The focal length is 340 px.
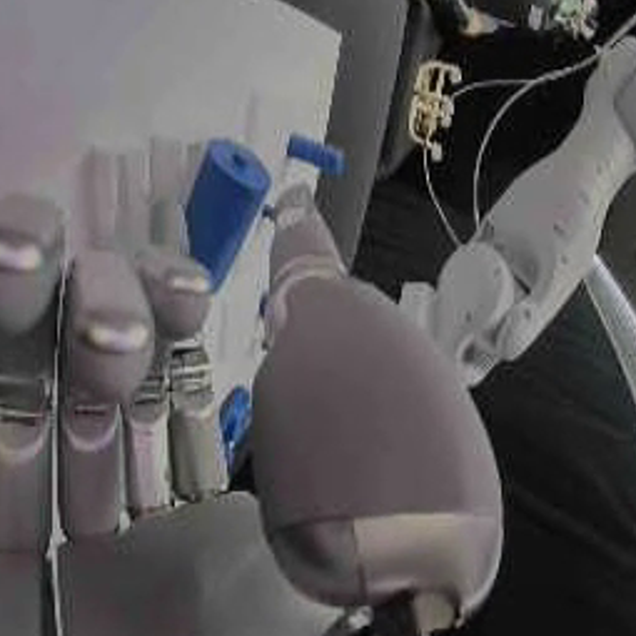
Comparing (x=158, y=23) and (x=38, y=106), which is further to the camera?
(x=158, y=23)

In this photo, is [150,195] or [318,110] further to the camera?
[318,110]

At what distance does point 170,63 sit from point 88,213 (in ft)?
0.209

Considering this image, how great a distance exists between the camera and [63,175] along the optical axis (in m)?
0.090

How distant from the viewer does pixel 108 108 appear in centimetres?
9.8

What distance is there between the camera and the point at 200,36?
128 millimetres

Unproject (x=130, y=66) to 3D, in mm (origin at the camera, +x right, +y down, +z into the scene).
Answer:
(-67, -79, 100)

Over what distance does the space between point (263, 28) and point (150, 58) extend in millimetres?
89

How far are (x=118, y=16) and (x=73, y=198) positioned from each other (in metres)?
0.058

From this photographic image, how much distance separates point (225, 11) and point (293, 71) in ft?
0.293

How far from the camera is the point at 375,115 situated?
0.539m

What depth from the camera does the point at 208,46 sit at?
0.135 metres

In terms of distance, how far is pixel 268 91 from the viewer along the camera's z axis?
0.197 m

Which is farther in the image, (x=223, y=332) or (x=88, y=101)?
(x=223, y=332)

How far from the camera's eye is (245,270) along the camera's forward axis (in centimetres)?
25.2

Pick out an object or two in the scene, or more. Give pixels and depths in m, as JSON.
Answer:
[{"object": "blue peg", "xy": [225, 205], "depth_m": 0.142}]

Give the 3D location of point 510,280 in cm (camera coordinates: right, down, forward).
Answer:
(19.1, -2.7, 31.3)

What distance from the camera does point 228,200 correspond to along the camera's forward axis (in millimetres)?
141
